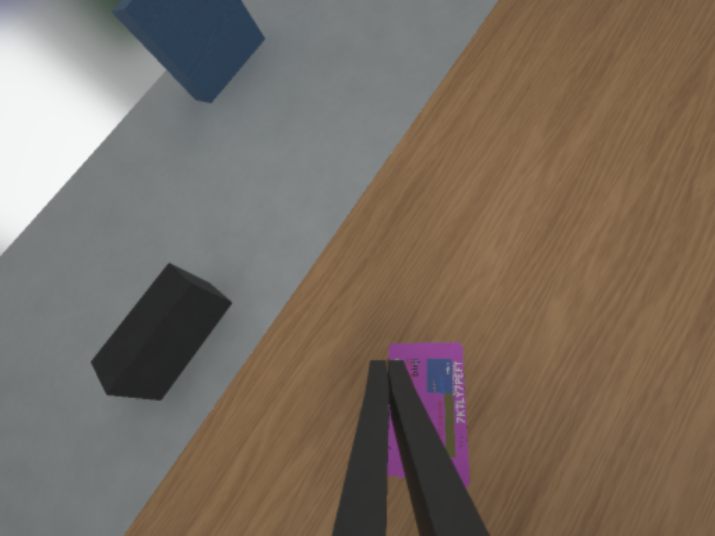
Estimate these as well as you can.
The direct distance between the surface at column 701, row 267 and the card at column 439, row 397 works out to 0.175 metres.
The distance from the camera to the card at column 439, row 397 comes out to 0.217 metres.
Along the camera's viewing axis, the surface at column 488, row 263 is 0.244 metres out.
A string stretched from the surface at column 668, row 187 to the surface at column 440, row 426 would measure 0.221 metres.
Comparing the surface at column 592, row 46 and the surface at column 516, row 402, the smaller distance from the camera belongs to the surface at column 516, row 402.
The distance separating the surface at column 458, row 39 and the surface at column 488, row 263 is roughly 2.078 metres.
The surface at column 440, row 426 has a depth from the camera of 0.209 metres.
